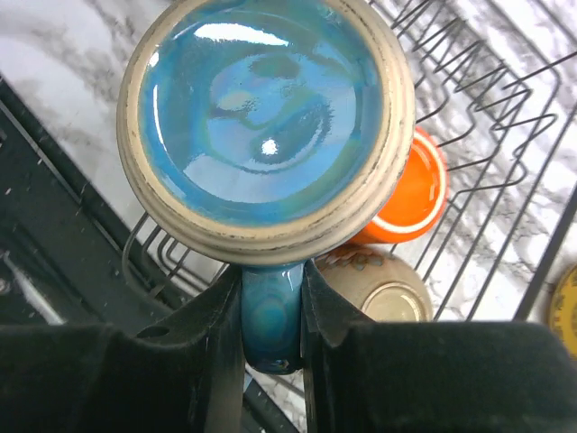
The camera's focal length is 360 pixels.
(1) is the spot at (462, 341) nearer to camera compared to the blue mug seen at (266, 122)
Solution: yes
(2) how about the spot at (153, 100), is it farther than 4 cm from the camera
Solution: yes
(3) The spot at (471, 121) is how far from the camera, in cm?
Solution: 39.0 cm
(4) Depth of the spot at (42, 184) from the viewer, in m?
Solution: 0.266 m
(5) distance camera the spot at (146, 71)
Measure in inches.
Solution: 3.7 in
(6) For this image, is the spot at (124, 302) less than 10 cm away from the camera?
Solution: no
